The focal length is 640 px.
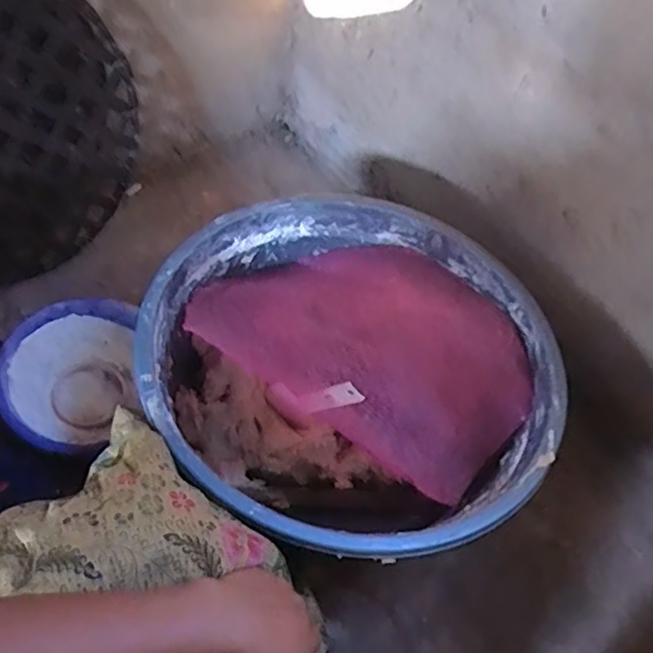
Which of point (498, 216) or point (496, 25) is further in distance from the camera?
point (498, 216)

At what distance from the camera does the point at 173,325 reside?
691mm

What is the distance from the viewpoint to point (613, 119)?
0.70m

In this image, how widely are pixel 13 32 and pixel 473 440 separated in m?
0.66

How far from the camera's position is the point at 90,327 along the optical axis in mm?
787

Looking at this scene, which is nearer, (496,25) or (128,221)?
(496,25)

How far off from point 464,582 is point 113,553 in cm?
44.0

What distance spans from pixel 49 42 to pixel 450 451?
0.64 m

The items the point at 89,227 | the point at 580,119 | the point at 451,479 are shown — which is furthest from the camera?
the point at 89,227

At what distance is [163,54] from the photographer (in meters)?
0.89

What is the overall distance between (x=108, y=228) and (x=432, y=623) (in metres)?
0.67

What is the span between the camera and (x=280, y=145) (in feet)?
3.59

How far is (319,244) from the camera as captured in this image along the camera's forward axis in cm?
79.8

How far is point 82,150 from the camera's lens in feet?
2.81

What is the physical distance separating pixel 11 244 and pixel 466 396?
0.63 m

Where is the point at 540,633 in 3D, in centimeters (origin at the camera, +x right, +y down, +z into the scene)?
(22.5, 32.9, 69.4)

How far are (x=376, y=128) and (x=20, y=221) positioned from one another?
514mm

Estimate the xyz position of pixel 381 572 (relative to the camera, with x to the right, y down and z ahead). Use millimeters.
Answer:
(58, 268, 684)

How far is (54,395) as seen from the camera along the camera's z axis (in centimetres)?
73.1

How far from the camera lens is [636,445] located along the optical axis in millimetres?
843

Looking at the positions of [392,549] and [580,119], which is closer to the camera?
[392,549]

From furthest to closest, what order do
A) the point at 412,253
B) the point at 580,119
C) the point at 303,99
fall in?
the point at 303,99 > the point at 412,253 > the point at 580,119

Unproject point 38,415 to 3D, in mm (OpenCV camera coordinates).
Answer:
(-342, 105, 708)
